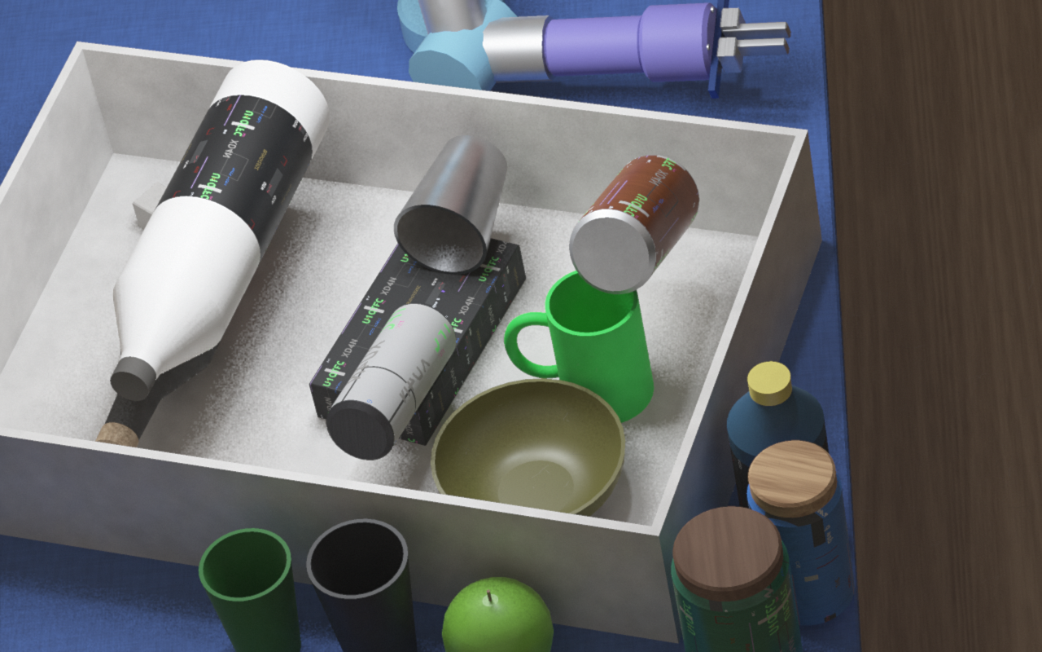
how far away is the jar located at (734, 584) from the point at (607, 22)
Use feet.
The segment joining the point at (607, 22) and the jar located at (734, 584) has a length of 2.0 feet.
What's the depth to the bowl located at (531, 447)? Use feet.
The bowl located at (531, 447) has a depth from the camera of 10.3 feet.
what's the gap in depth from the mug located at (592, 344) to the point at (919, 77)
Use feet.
Along the optical axis, the point at (919, 77) lies beyond the mug located at (592, 344) by 4.8 feet.
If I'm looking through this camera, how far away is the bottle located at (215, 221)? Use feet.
The depth at the bottle located at (215, 221) is 10.3 feet.
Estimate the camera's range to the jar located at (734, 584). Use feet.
From the lens, the jar located at (734, 584) is about 9.4 feet away.
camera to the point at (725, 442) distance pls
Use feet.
The camera is separated from the point at (725, 442) by 10.0 feet.
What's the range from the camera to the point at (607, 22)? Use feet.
The estimated depth of the point at (607, 22) from the camera is 10.9 feet.
